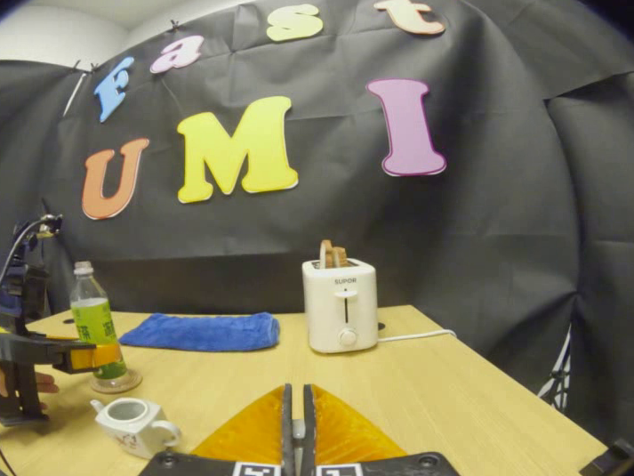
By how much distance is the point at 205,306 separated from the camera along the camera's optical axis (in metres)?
0.714

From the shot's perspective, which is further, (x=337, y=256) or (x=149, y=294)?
(x=149, y=294)

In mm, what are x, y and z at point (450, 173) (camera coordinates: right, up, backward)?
(323, 184, -617)

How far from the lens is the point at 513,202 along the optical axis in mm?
579

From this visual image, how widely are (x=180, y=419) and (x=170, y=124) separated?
0.912 metres

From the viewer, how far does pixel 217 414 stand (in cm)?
26.8

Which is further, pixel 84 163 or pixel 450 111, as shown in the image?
pixel 84 163

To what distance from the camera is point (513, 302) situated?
580mm

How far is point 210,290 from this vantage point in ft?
2.337

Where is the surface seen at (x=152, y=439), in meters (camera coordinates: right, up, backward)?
(-0.147, -0.201, -0.157)

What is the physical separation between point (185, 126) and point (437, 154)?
727mm

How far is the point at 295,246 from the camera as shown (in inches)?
27.35

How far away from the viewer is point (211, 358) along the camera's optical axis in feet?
1.455

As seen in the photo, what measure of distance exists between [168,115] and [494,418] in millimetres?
1134

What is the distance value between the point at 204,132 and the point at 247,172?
0.221 metres

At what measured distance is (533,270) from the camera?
0.560 metres

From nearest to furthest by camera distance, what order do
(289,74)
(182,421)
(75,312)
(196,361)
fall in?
(182,421)
(75,312)
(196,361)
(289,74)

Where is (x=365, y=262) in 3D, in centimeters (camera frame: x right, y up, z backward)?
(11.9, -6.6, -69.1)

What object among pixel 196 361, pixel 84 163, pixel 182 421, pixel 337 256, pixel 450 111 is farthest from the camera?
pixel 84 163

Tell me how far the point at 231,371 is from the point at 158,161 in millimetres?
735

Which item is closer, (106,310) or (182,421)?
(182,421)

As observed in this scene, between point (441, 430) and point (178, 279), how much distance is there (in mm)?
738

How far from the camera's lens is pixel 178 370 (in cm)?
38.1
